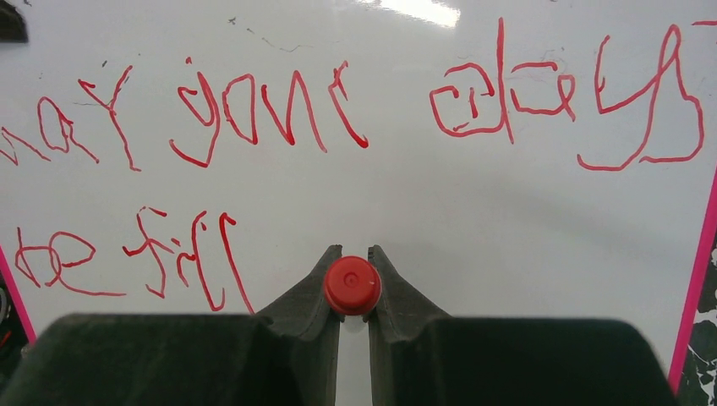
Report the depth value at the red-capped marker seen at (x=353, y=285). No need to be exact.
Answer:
10 centimeters.
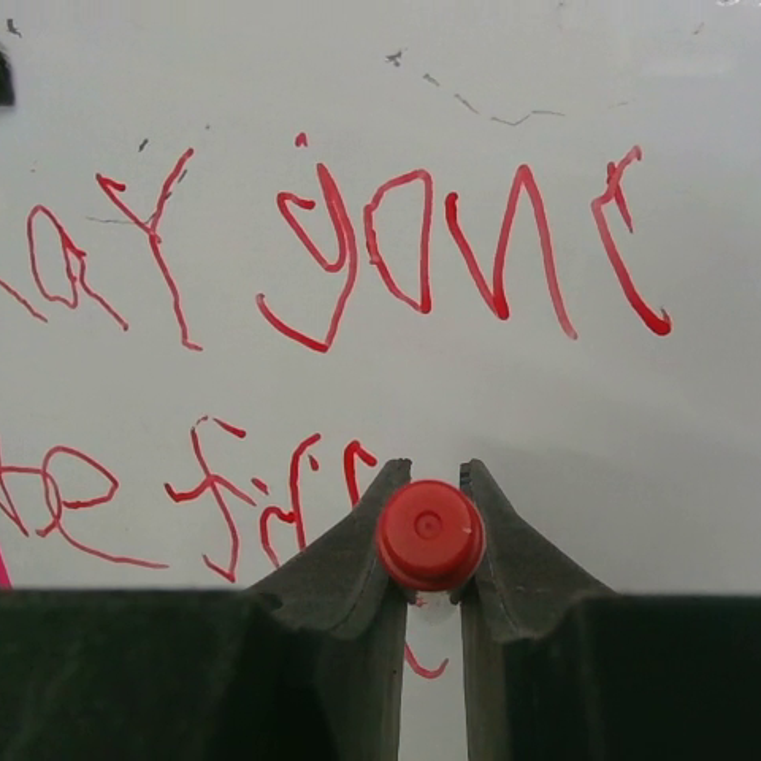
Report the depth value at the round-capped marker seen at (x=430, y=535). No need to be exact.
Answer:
10 centimeters.
